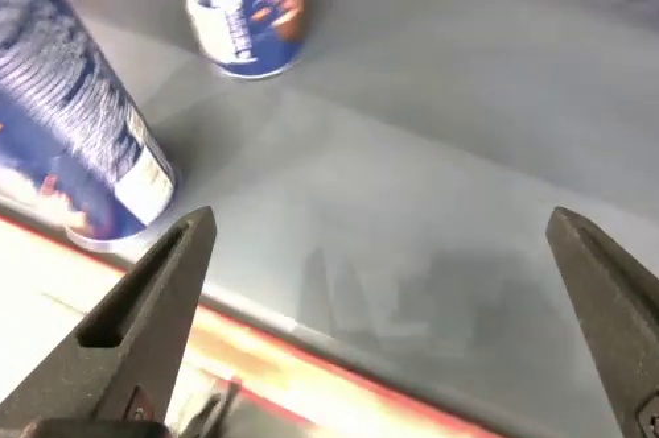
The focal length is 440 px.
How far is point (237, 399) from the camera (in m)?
0.233
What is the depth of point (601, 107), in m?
0.299
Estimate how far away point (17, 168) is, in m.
0.161
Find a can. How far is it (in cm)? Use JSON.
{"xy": [248, 31], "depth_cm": 25.1}
